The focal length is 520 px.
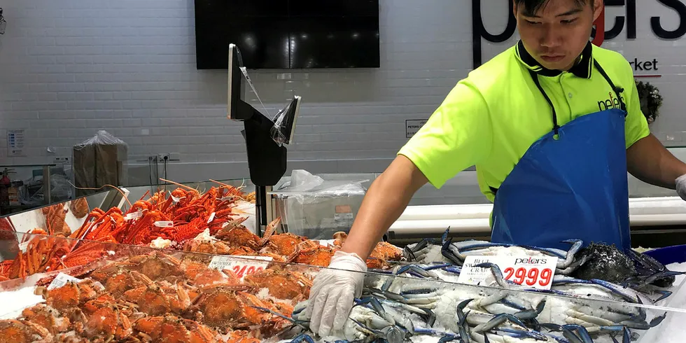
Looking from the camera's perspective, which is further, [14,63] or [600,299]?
[14,63]

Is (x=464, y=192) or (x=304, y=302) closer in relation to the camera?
(x=304, y=302)

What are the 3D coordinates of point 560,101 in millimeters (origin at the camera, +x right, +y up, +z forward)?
(614, 197, 1461)

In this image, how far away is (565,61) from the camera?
54.7 inches

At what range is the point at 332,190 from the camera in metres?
2.25

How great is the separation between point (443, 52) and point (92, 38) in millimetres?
3570

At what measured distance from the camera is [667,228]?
2.31 m

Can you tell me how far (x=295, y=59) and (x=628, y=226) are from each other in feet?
13.0

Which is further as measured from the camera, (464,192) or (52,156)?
(52,156)

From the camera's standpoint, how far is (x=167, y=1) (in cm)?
520

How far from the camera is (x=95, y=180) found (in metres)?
4.60

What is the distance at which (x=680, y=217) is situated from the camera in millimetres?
2289

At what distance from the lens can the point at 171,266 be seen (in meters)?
1.11

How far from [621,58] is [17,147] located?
5.61 metres

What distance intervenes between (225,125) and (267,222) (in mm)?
3438

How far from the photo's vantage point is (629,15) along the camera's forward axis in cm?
519

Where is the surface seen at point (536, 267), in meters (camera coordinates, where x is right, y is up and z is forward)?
(0.39, -0.19, 1.04)

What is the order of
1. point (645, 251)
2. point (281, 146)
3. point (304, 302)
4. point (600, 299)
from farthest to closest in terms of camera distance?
1. point (281, 146)
2. point (645, 251)
3. point (304, 302)
4. point (600, 299)

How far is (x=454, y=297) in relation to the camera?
2.87 ft

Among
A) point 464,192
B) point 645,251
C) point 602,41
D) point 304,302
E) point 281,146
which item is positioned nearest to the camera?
point 304,302

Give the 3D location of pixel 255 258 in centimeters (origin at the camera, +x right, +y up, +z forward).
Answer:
(-18, -18, 106)

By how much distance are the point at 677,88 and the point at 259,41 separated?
13.9ft

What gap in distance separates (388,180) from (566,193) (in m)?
0.58
